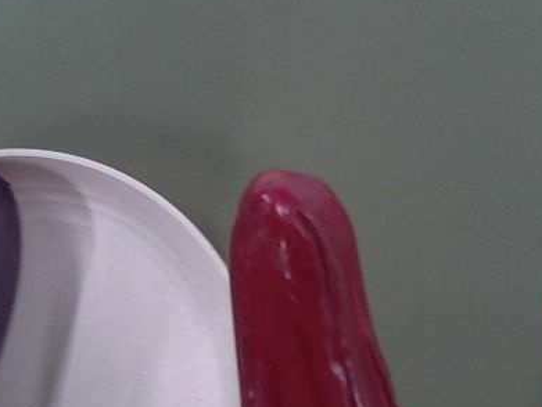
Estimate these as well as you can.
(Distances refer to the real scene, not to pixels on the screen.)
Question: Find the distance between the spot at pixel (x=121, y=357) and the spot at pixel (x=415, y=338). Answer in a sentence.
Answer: It comes to 12.3 centimetres.

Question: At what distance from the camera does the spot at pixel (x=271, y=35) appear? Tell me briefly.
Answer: Around 28.4 centimetres.

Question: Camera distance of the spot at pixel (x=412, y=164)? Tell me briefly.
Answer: 27.6 centimetres.

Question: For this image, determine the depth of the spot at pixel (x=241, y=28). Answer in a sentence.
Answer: I'd estimate 28.5 centimetres.

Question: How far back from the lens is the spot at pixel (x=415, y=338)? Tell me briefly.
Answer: Looks like 27.2 centimetres.

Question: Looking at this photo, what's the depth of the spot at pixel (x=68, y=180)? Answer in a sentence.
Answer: That's 27.0 centimetres.

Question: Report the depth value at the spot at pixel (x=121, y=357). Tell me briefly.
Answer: About 27.4 centimetres.

